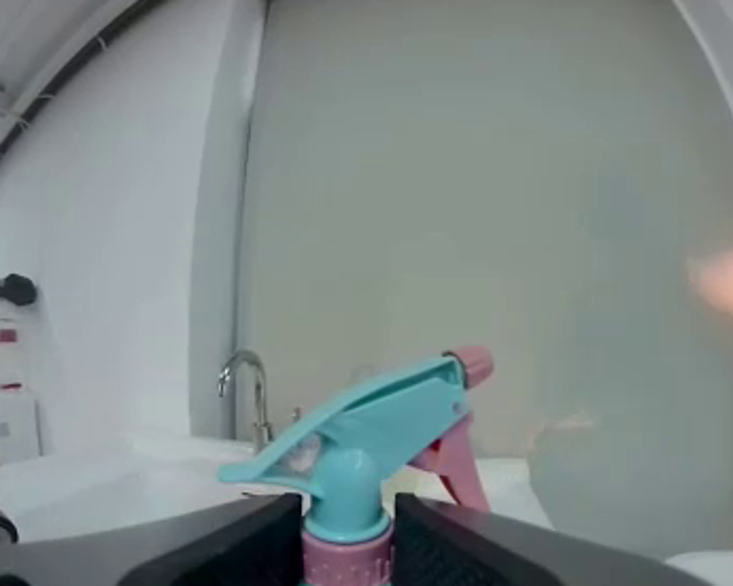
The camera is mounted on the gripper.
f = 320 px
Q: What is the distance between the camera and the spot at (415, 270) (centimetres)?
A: 77.8 centimetres from the camera.
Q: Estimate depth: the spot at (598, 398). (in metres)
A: I'd estimate 0.604 metres.
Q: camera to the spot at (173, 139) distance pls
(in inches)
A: The depth is 35.3 inches.
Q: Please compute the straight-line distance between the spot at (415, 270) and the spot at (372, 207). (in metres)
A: Looks like 0.209 metres.
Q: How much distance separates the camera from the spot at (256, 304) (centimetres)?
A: 89.4 centimetres or so.
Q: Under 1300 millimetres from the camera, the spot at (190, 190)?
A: Yes
